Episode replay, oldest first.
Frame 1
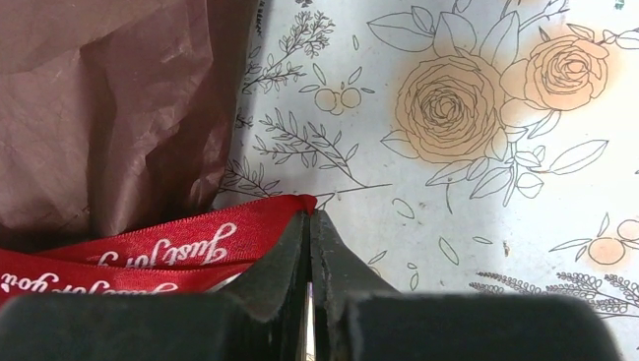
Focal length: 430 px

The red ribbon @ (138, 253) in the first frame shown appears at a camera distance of 15 centimeters.
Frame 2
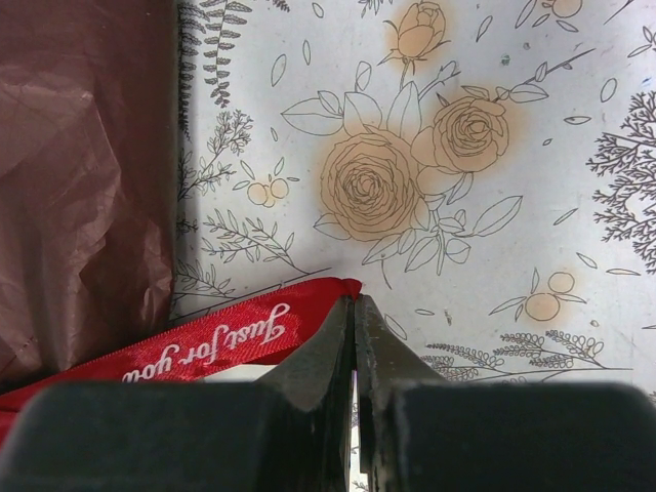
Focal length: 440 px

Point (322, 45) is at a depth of 17 centimeters.
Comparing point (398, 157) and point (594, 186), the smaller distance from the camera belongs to point (594, 186).
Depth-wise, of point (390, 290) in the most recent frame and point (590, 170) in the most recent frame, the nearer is point (590, 170) in the most recent frame.
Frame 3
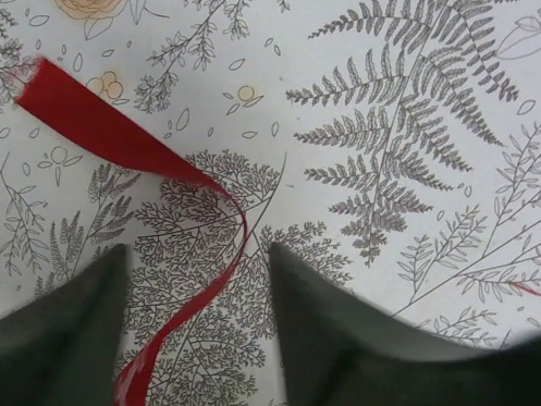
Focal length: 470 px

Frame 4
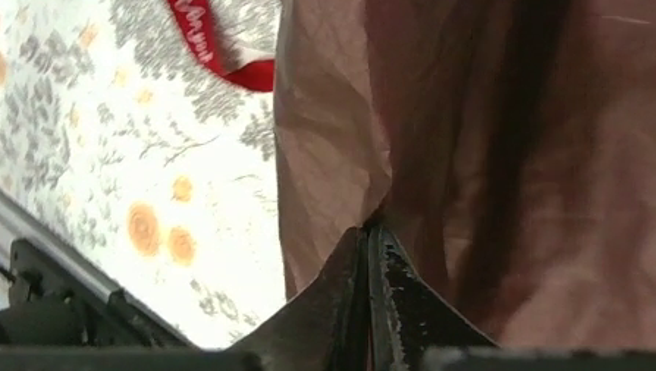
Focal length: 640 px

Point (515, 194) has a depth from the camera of 23 centimeters.
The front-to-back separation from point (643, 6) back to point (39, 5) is 30 centimeters.
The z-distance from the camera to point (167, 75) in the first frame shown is 14 centimeters.
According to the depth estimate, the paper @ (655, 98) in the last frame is 19 centimeters from the camera.
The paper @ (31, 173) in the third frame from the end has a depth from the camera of 16 centimeters.
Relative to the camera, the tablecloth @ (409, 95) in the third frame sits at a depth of 23 centimeters.
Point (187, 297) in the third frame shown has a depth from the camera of 23 centimeters.
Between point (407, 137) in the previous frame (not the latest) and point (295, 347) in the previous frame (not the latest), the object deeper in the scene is point (407, 137) in the previous frame (not the latest).
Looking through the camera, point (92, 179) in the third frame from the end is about 16 centimeters away.
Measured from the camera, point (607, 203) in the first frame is 15 centimeters away.
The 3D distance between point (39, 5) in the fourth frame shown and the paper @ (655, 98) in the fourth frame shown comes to 45 centimeters.
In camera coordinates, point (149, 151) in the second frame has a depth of 17 centimeters.
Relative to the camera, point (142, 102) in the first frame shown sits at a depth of 15 centimeters.
